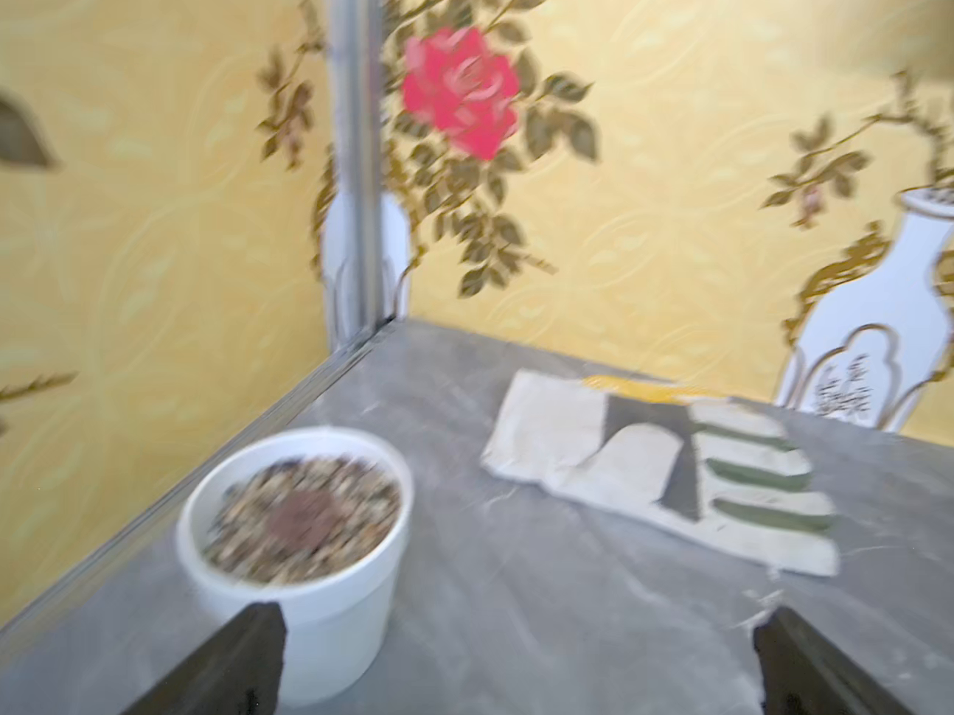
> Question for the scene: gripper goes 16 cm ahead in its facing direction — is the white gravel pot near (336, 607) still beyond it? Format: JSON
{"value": false}
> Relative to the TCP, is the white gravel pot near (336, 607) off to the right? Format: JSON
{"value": false}
